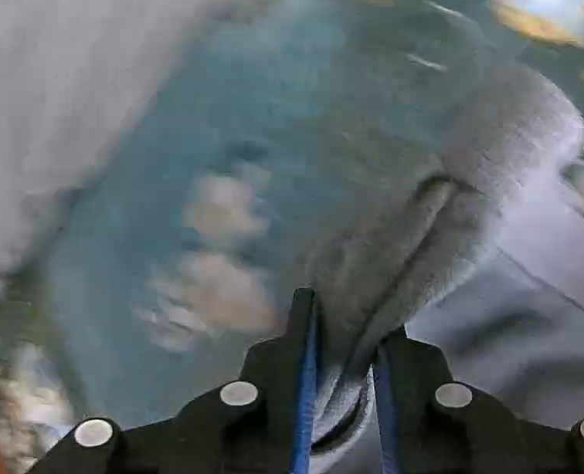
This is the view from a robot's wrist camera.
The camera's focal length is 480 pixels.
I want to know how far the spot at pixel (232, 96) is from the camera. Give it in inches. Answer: Close to 16 inches.
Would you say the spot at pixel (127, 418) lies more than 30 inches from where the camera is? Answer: No.
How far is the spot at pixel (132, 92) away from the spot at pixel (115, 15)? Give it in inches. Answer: roughly 4 inches
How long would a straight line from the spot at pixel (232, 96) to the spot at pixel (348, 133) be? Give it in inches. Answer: My estimate is 5 inches.
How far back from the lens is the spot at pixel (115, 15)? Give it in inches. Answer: That's 19 inches.
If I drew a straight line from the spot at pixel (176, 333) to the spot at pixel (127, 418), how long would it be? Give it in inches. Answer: Just about 6 inches.
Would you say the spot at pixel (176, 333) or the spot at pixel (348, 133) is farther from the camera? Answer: Looks like the spot at pixel (176, 333).
